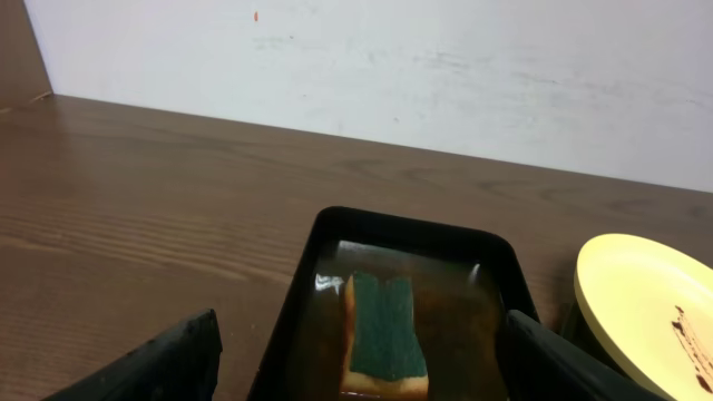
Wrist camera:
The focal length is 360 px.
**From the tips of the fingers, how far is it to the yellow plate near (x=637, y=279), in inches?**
The gap is 14.5 in.

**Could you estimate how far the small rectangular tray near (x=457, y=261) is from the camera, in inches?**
About 14.4 in from the camera.

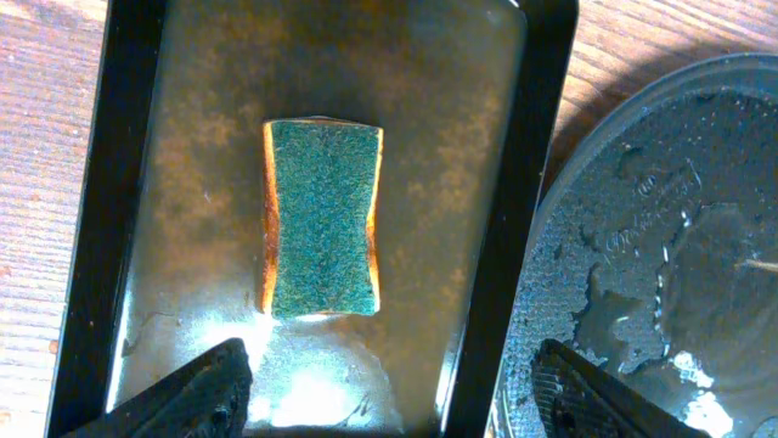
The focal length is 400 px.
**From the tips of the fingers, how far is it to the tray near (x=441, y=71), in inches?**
The gap is 6.3 in.

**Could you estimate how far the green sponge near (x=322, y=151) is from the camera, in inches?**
About 6.6 in from the camera.

